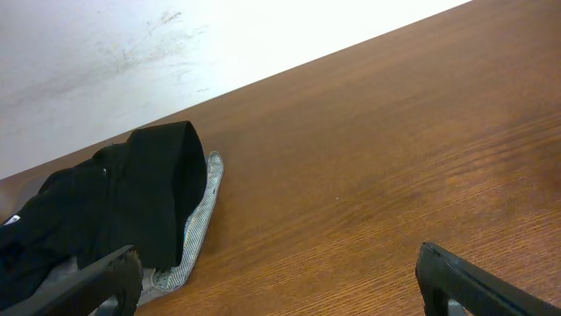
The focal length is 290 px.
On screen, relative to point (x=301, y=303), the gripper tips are higher.
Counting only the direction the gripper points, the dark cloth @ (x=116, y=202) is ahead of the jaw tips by 16.0 centimeters.
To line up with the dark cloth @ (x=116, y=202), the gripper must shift left.
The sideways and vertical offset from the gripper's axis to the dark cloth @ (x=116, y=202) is 16.3 centimeters to the left and 8.9 centimeters down.
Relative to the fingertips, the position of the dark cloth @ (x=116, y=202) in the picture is higher.
